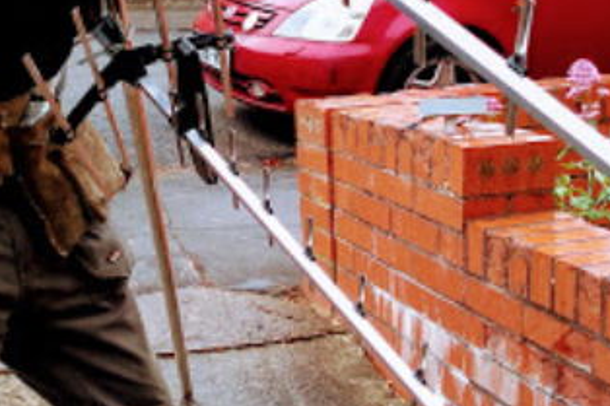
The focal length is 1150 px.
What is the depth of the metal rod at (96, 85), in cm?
201.3
